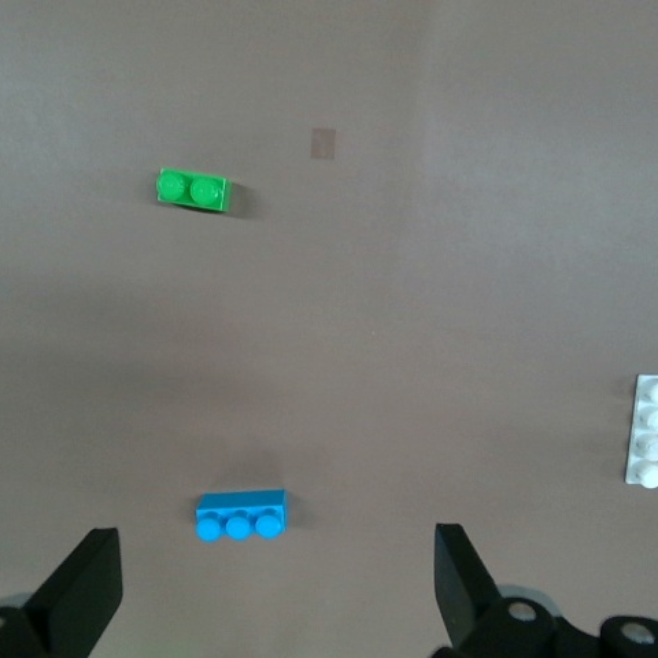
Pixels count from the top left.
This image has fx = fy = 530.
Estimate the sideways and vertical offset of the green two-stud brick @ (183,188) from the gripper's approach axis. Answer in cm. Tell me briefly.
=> Move 11.3 centimetres left and 17.0 centimetres up.
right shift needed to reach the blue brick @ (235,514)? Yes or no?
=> No
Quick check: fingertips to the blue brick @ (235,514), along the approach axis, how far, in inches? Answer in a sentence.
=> Depth-wise, along the approach, the blue brick @ (235,514) lies in front of the fingers by 15.8 inches.
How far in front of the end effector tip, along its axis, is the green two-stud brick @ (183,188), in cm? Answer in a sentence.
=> Measured along the approach axis, the fingertips are short of the green two-stud brick @ (183,188) by 34.9 centimetres.
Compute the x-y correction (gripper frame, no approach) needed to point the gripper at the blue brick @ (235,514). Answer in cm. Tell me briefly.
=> Move 7.6 centimetres left and 17.0 centimetres down.
